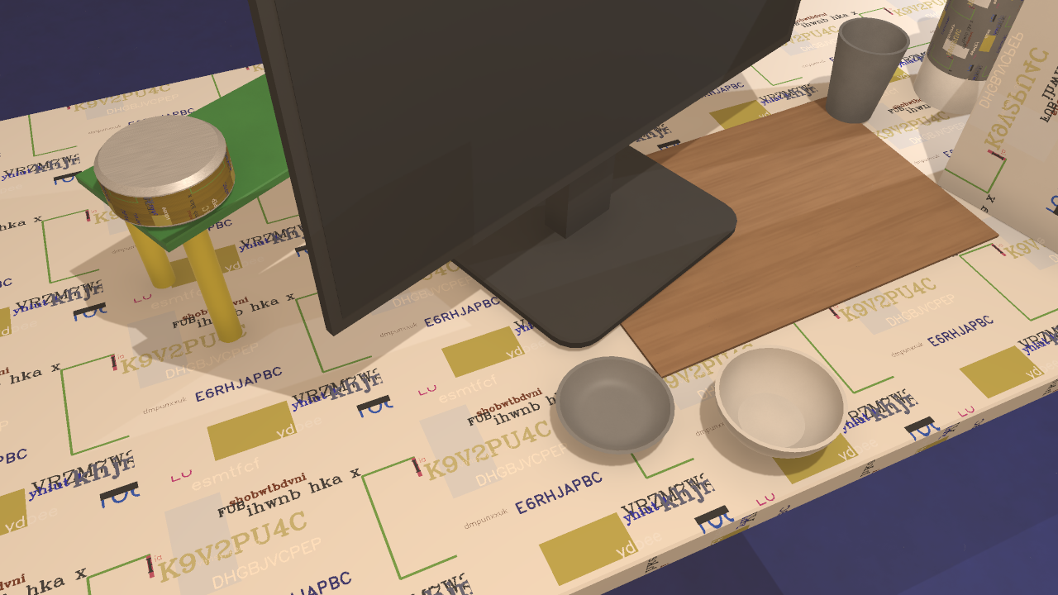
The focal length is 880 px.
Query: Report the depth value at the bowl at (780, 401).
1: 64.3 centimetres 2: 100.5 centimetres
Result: 1
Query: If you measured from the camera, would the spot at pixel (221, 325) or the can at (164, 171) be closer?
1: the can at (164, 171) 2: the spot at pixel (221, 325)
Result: 1
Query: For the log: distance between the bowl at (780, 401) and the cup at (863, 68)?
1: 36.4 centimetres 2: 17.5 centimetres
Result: 1
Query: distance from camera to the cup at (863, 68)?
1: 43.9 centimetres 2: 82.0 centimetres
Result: 2
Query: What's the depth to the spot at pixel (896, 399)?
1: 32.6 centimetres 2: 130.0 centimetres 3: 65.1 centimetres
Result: 3
